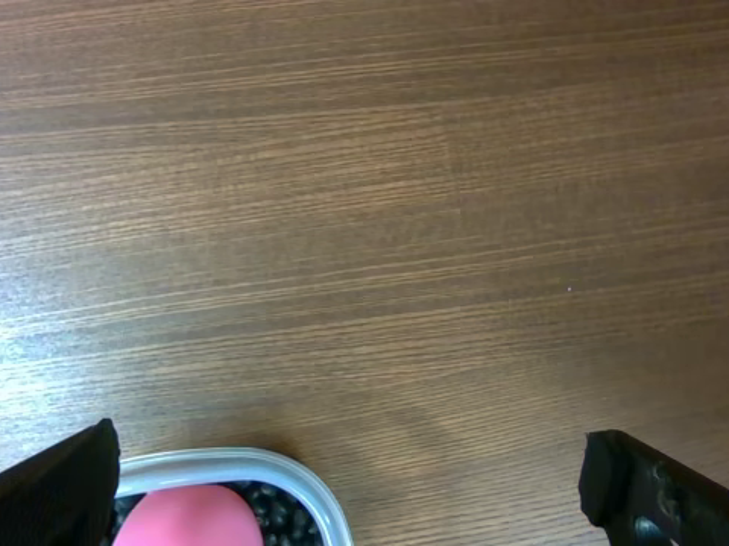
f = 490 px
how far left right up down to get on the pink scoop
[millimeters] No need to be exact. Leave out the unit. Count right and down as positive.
-67, 104
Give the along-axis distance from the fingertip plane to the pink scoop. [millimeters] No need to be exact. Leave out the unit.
70
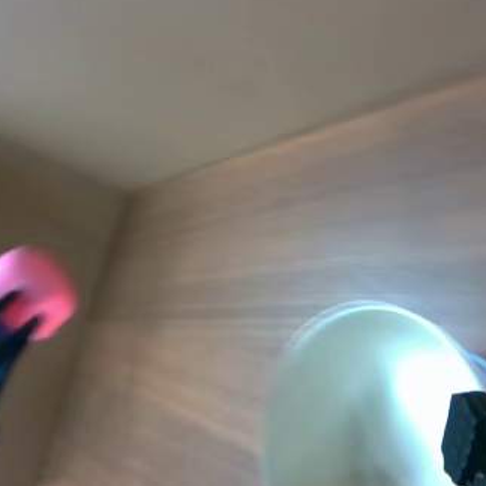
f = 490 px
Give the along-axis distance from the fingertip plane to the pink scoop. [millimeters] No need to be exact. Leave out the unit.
241
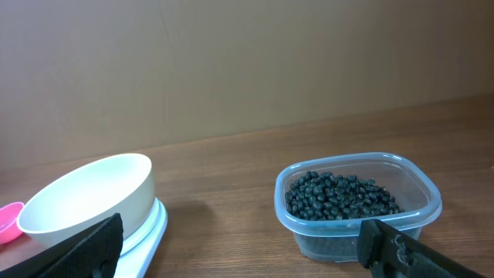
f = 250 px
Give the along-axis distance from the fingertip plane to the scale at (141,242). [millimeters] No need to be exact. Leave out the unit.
166
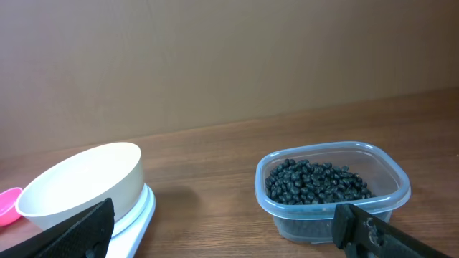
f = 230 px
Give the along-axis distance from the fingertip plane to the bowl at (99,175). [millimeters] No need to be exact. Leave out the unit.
261
